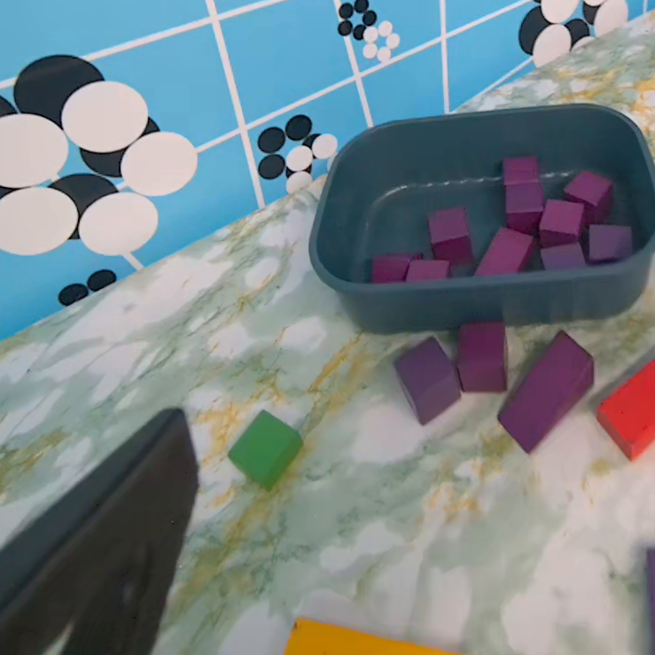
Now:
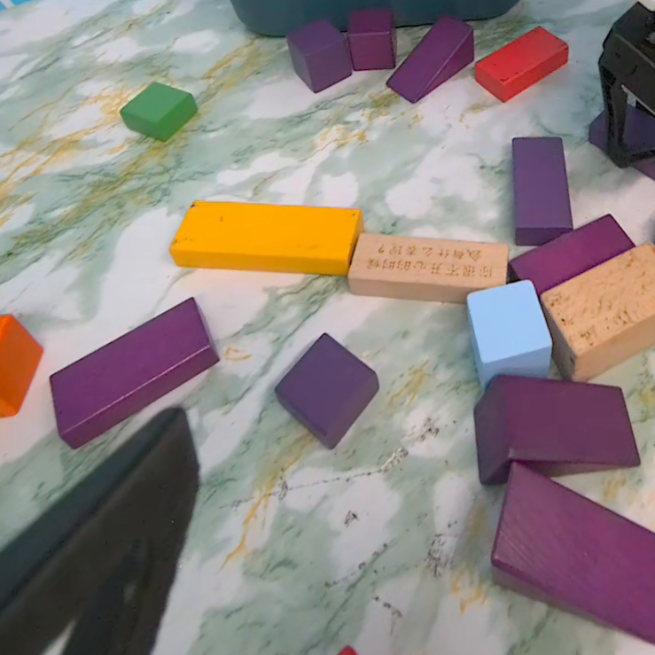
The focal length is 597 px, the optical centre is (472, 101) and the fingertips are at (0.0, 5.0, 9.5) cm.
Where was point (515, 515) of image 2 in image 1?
out of view
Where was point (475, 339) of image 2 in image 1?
out of view
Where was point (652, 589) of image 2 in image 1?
out of view
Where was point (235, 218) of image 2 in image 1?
[338, 651]
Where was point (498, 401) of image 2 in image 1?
out of view
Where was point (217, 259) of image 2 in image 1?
out of view
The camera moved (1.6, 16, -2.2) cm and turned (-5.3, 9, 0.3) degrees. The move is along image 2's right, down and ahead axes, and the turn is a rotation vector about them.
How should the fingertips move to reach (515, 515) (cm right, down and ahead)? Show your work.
Same point in image 1: out of view, so can't triangulate
Depth ≈ 20.2 cm
Right of the camera ≈ 1.4 cm
Down from the camera ≈ 13.2 cm
From the fingertips = (right, down, depth) - fingertips = (1.4, 13.2, 20.2) - (0.0, 5.0, 9.5) = (1.4, 8.2, 10.7) cm
Between the fingers? no
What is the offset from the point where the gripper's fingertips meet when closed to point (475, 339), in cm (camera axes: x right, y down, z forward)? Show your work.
Same point in image 1: out of view, so can't triangulate
Depth ≈ 24.4 cm
Right of the camera ≈ 0.1 cm
Down from the camera ≈ 9.1 cm
From the fingertips = (right, down, depth) - fingertips = (0.1, 9.1, 24.4) - (0.0, 5.0, 9.5) = (0.1, 4.1, 14.9) cm
Between the fingers? no
